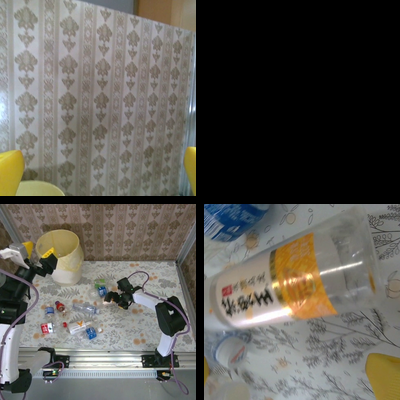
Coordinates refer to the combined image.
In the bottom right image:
How far does the camera sit from the orange-labelled bottle located at (x=276, y=292)? Give it in centimeters. Roughly is fine.
Answer: The camera is separated from the orange-labelled bottle located at (x=276, y=292) by 9 centimeters.
For a straight-on approach to the orange-labelled bottle located at (x=276, y=292), what lateral and vertical repositioning does the gripper need first? Give it in centimeters. Roughly is fine.
Answer: To aim the arm at the orange-labelled bottle located at (x=276, y=292), jog it 1 centimeter left and 4 centimeters up.
